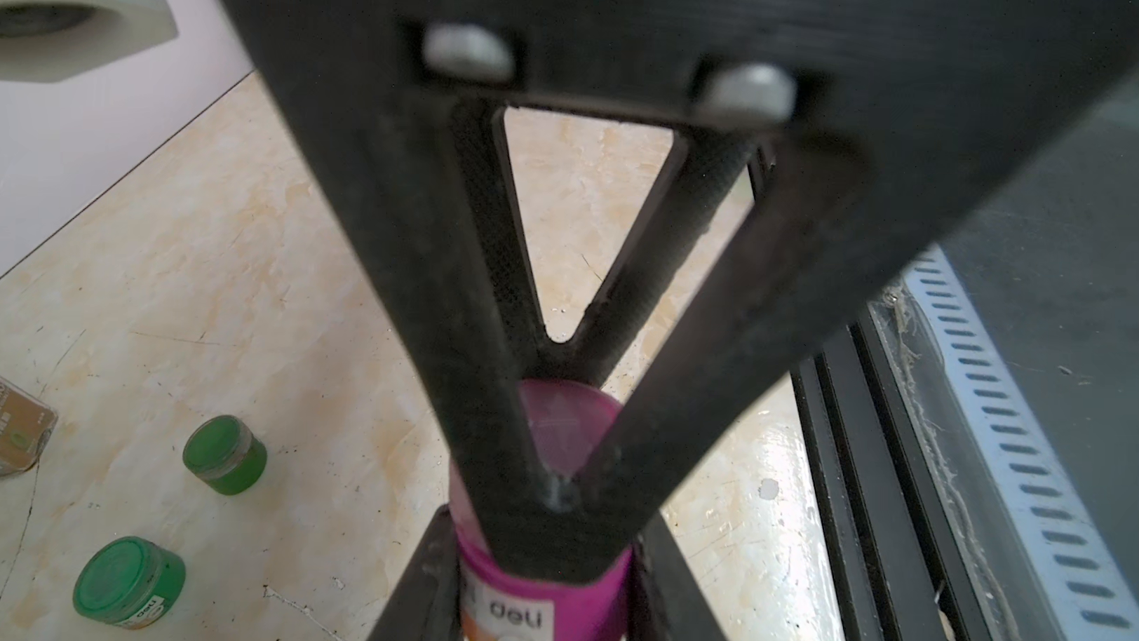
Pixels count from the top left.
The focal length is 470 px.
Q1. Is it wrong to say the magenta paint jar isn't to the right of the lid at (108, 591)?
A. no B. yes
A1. B.

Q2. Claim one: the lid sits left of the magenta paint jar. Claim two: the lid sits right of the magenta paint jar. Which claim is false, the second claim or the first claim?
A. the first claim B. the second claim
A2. B.

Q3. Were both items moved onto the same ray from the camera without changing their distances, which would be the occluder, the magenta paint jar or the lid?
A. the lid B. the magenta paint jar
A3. B.

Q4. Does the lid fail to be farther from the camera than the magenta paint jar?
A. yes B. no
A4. B.

